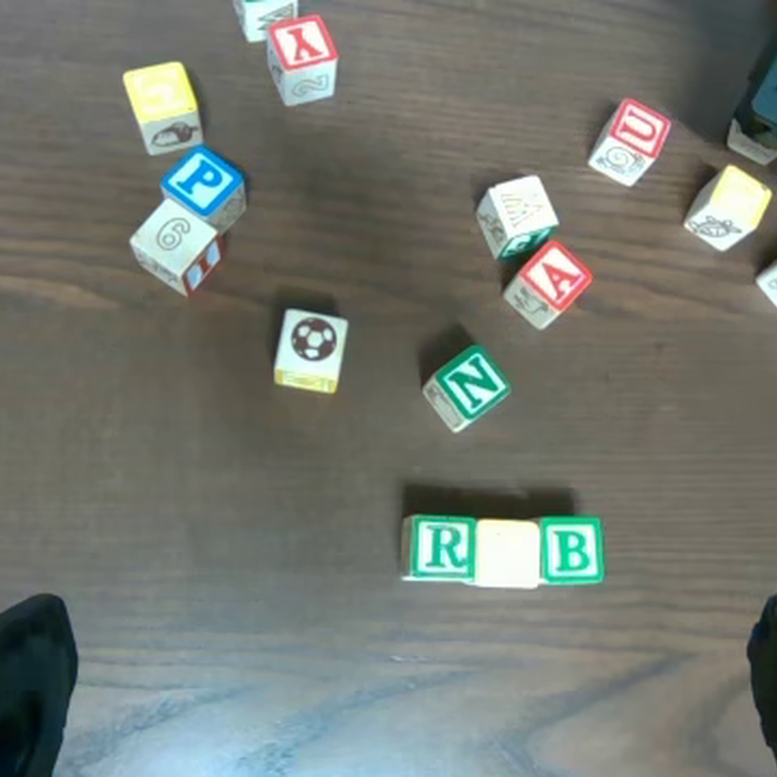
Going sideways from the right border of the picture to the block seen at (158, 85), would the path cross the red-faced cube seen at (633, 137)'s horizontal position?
yes

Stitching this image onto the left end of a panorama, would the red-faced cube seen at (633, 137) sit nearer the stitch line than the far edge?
yes

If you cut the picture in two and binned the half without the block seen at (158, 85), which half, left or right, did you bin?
right

